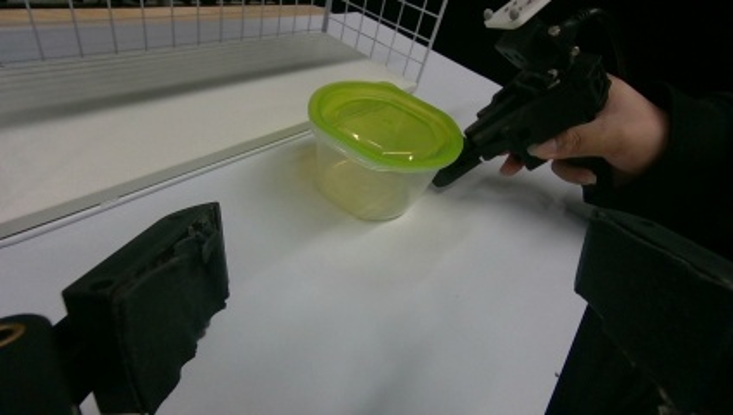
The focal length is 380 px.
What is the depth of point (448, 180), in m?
0.30
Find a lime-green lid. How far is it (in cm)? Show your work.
Location: (381, 130)
Opposite edges: (317, 91), (453, 160)
Size in pixels = sqrt((453 - 317)^2 + (160 - 91)^2) = 153 px
True size: about 10.1 cm
Depth = focal length * true size / size in pixels = 380 * 10.1 / 153 = 25.1 cm
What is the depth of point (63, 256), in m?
0.19
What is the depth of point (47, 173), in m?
0.20
